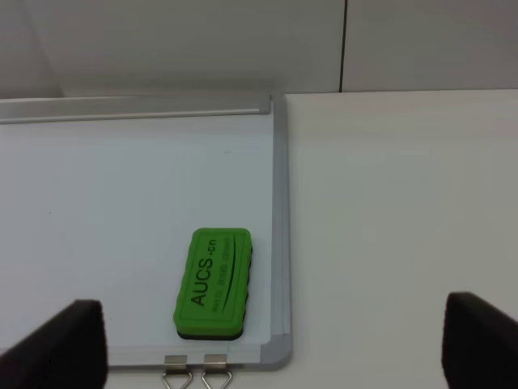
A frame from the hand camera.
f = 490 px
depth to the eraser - 0.42 m
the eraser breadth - 0.06 m
